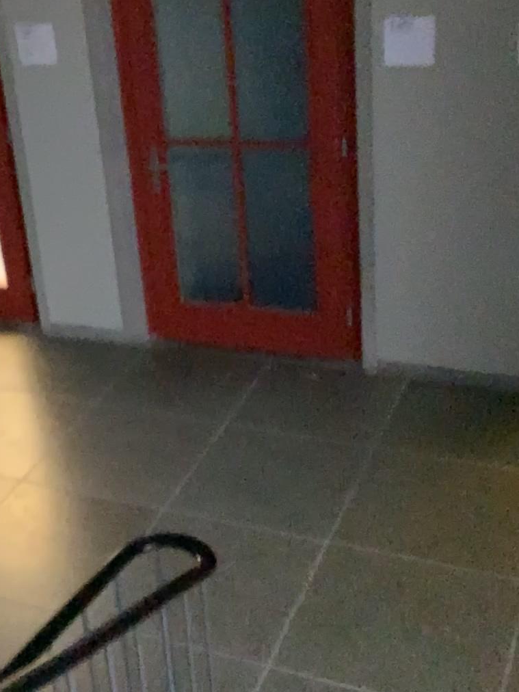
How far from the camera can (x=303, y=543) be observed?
13.9ft

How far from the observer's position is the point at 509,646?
3734 millimetres

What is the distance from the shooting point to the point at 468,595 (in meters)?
3.95

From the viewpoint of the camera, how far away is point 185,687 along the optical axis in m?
3.17

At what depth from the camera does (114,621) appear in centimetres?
222

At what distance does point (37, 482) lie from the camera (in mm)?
4713

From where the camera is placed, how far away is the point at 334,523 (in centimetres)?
433

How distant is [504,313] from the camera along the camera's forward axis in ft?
16.5

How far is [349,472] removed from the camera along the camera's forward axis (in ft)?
15.2
